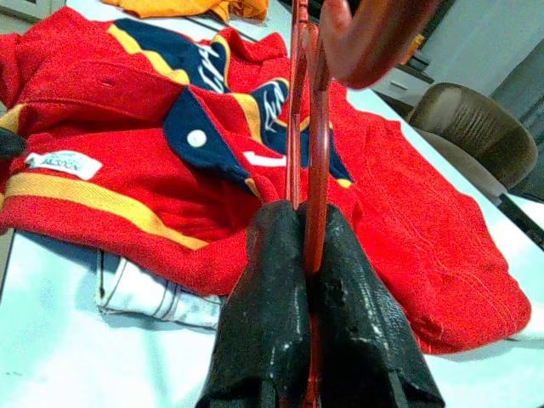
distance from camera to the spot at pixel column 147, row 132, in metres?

roughly 0.273 metres

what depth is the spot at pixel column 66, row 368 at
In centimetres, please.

roughly 16.7 centimetres

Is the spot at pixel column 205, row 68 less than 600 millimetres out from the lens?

yes

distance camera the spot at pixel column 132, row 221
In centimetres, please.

roughly 21.2 centimetres

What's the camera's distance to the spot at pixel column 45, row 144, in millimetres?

roughly 254 millimetres

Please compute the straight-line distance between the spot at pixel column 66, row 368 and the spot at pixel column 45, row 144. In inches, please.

roughly 6.5 inches

